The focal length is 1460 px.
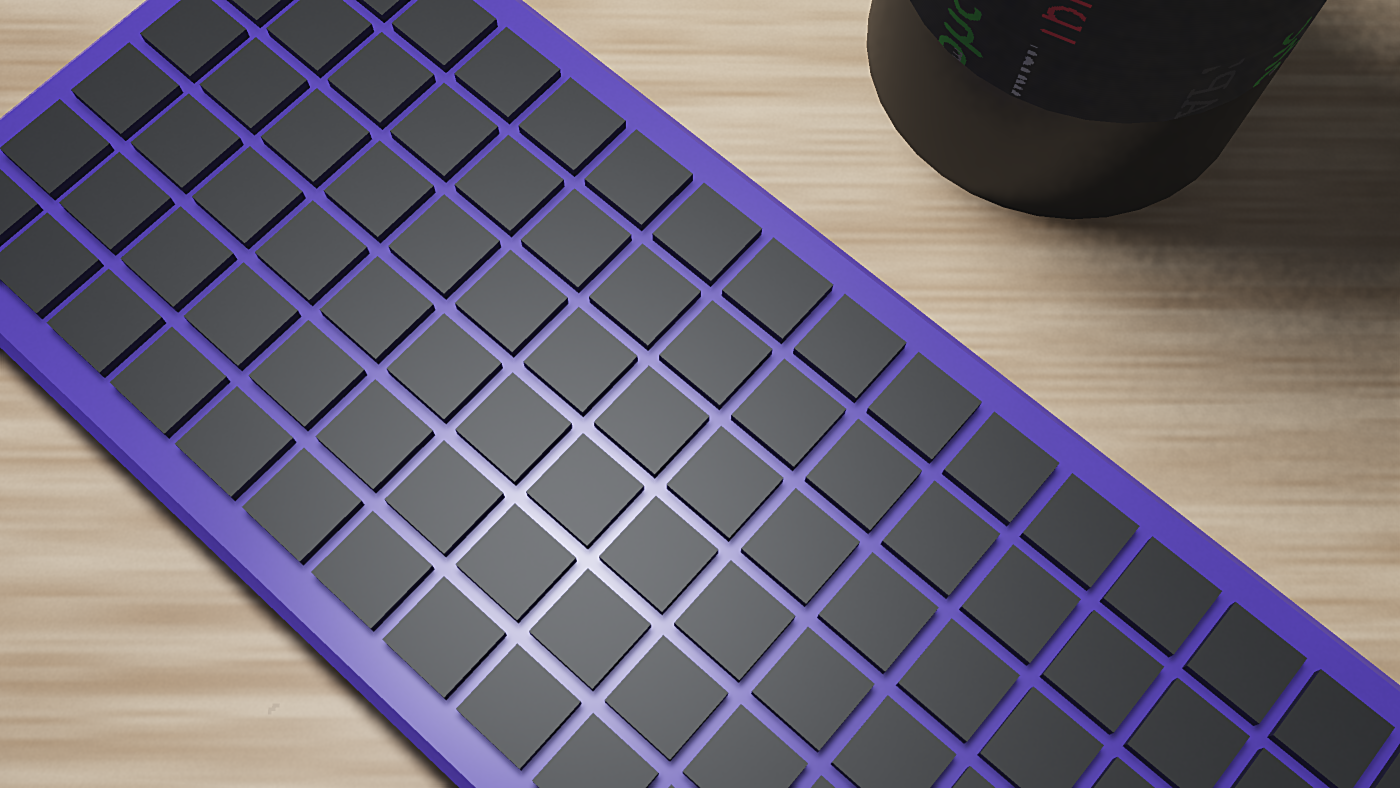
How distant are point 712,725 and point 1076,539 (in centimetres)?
7.7

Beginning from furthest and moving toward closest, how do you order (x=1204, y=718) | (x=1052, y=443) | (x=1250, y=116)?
(x=1250, y=116) > (x=1052, y=443) > (x=1204, y=718)

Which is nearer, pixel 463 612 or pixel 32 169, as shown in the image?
pixel 463 612

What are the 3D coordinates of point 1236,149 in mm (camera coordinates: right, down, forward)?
(121, -55, 328)

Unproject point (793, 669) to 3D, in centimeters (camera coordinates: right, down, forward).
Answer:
(1.7, 5.1, 26.8)

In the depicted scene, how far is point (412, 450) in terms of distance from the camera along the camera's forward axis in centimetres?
28.2

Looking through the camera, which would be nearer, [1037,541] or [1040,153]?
[1037,541]

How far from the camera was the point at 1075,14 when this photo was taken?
0.257m

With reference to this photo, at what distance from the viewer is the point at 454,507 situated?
0.911 feet

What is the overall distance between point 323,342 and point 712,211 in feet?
0.271

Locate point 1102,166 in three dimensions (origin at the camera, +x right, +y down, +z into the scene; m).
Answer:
(0.083, -0.047, 0.300)

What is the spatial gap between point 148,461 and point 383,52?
99 mm

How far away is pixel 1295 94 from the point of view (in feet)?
1.095

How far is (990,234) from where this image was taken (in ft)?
1.049

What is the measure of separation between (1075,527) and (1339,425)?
0.070 m

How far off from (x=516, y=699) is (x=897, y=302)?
109 millimetres

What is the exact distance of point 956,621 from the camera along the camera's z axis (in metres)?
0.275

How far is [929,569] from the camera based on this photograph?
27.5cm

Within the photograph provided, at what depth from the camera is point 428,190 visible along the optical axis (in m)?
0.302

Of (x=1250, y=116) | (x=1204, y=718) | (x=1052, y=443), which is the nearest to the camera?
(x=1204, y=718)

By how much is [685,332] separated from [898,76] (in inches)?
2.99

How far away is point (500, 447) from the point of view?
0.282m
